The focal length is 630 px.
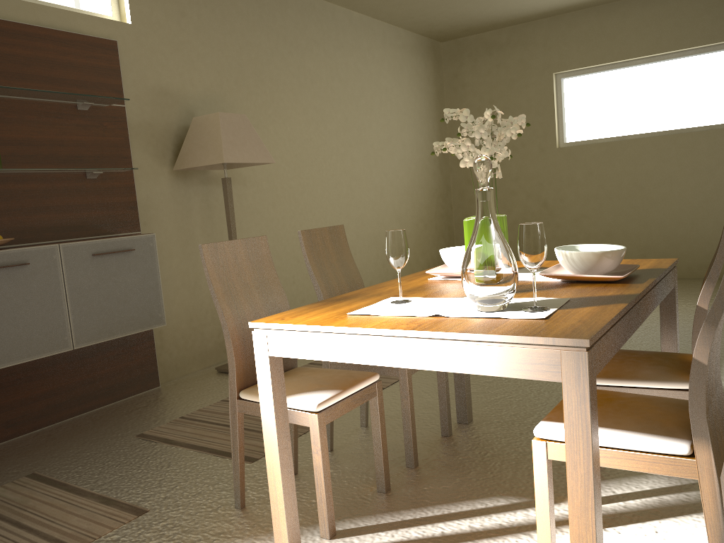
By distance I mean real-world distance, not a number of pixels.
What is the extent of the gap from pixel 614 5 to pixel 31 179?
237 inches

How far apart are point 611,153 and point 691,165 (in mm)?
807

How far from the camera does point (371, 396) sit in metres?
2.34

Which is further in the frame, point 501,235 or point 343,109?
point 343,109

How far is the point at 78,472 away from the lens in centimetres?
288

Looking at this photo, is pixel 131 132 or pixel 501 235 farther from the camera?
pixel 131 132

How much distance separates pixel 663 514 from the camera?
2.10m

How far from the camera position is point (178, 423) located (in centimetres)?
344

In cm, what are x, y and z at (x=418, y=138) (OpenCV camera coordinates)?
(67, -155, 734)

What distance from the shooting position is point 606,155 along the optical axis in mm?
6952

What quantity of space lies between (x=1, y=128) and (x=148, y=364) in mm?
1668

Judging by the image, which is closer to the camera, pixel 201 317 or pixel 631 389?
pixel 631 389

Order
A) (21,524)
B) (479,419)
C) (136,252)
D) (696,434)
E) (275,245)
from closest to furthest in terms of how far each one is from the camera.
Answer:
(696,434)
(21,524)
(479,419)
(136,252)
(275,245)

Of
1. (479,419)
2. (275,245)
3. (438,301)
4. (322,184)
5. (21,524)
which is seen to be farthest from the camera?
(322,184)

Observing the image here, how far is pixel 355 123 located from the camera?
6.25 metres

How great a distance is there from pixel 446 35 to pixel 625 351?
6.03m

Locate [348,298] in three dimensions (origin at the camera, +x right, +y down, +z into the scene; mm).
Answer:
(-46, 95, 2190)

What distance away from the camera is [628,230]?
694 centimetres

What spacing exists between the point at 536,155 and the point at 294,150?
3285 mm

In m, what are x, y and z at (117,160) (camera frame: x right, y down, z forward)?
(-1.54, -0.70, 3.96)

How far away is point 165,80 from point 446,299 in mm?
3168

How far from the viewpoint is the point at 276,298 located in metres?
2.52

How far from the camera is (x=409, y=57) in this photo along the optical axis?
7.15 metres
